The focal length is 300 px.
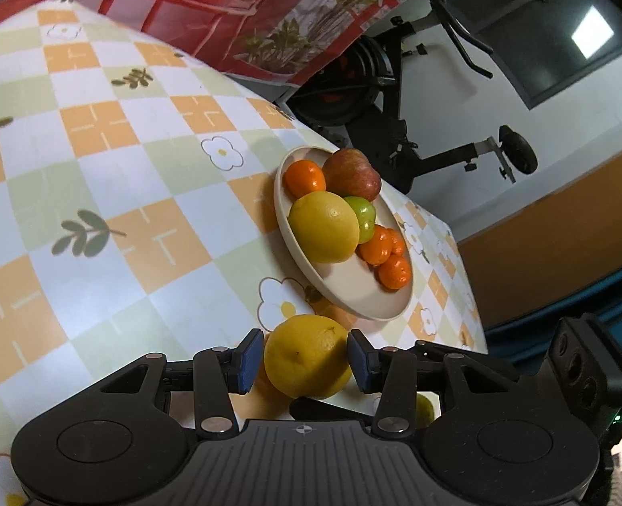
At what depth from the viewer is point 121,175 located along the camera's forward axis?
0.171 metres

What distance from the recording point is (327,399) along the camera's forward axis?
208 millimetres

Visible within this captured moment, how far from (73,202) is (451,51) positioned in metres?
1.563

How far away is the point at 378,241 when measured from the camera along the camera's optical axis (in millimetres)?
299

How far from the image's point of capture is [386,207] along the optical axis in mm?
371

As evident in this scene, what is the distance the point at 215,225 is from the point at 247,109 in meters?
0.174

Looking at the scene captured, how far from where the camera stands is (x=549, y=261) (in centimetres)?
70.6

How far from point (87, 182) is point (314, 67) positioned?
115.5 centimetres

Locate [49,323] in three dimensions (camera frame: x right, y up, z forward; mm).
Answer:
(-133, -34, 106)

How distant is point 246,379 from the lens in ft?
0.348

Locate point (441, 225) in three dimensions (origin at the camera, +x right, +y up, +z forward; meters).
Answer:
(0.292, 0.064, 0.628)

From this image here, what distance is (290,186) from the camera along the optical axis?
0.269 m

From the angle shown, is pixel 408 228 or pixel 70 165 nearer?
pixel 70 165

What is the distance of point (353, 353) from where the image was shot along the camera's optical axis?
0.137 meters

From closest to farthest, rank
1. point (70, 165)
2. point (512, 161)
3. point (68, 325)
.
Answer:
point (68, 325)
point (70, 165)
point (512, 161)

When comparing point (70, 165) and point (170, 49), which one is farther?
point (170, 49)

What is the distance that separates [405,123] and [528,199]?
730 mm

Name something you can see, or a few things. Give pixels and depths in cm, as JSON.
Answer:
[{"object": "exercise bike", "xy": [391, 98], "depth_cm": 109.4}, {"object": "lemon", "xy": [307, 364], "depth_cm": 14.8}, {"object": "plate", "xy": [351, 287], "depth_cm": 28.3}]
